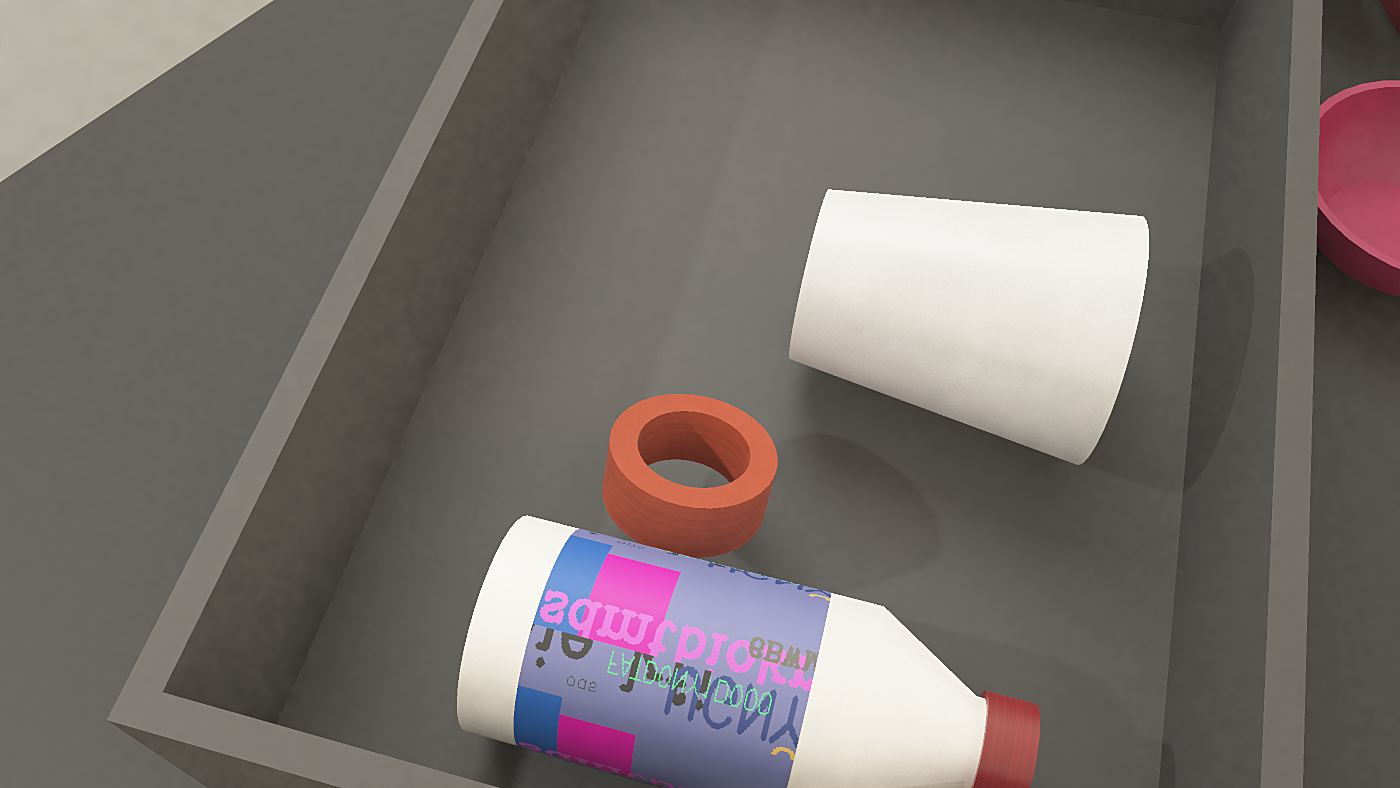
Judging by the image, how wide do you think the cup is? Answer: approx. 6.2 centimetres
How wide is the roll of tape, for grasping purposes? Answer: approx. 4.6 centimetres
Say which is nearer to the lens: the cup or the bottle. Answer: the bottle
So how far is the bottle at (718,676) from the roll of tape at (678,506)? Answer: approx. 5.0 centimetres
